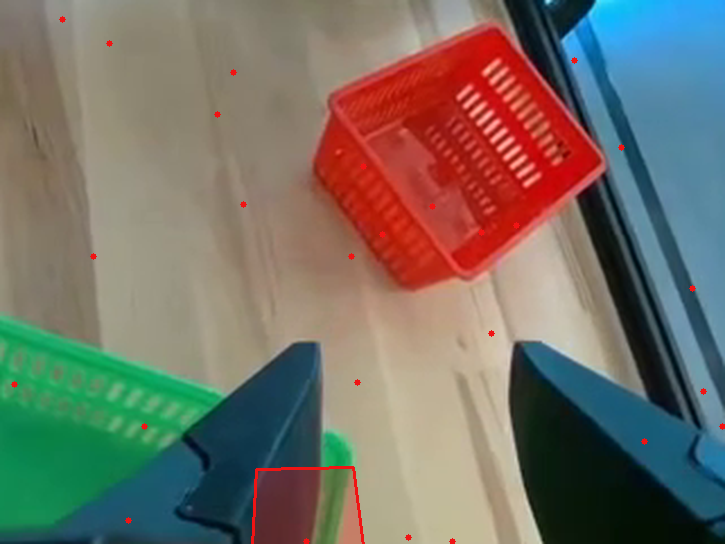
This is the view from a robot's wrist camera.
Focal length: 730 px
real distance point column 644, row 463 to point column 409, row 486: 30cm
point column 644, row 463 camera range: 7cm
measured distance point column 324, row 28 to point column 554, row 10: 22cm
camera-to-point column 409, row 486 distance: 36cm
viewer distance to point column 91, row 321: 31cm
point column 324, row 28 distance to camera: 45cm
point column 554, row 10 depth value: 57cm
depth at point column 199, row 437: 7cm
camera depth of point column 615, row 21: 238cm
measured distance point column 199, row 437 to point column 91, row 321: 26cm
